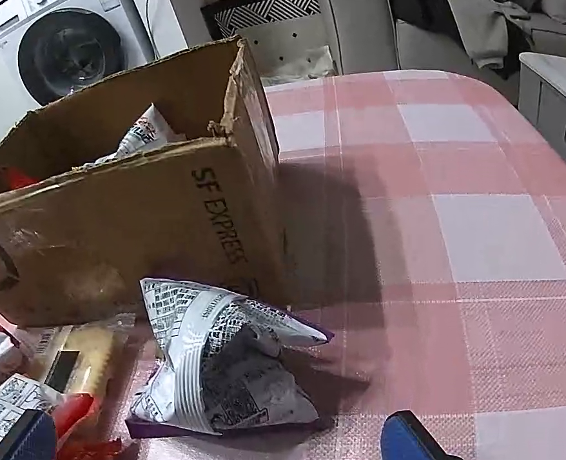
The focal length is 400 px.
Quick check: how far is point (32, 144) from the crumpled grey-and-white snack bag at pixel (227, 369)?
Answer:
Approximately 30.5 cm.
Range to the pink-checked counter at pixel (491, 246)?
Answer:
Somewhere near 23.7 cm.
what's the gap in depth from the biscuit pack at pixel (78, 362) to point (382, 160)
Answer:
Roughly 13.0 cm farther from the camera.
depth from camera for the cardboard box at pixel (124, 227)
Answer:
Somewhere near 18.7 cm.
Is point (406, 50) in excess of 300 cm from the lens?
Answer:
No.
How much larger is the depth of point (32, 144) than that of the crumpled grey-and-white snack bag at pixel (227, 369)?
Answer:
16.6 cm more distance.
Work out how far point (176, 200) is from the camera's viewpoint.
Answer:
Roughly 17.6 cm.
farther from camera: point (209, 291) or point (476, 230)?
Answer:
Farther: point (476, 230)
